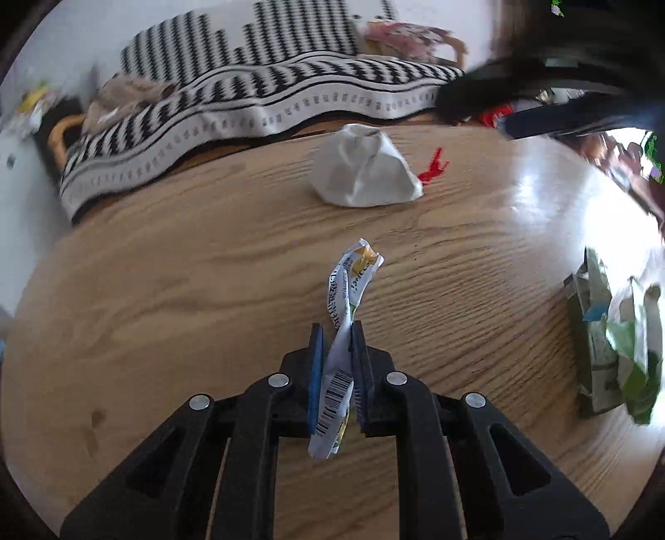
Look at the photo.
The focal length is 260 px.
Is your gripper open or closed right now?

It is mostly closed, with the fingertips pinched around something thin.

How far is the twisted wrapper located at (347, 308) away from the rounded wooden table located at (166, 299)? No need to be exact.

5 inches

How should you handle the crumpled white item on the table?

Pinch it gently from the sides.

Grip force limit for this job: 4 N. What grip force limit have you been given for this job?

The grip force limit is 4 N.

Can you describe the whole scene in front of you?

I'm looking over a rounded wooden table with a crumpled white item, a small red piece and some green and white packaging on it. My dark gripper is holding a thin, twisted wrapper with printing on it. Behind the table is a seat or couch covered by a black and white patterned blanket.

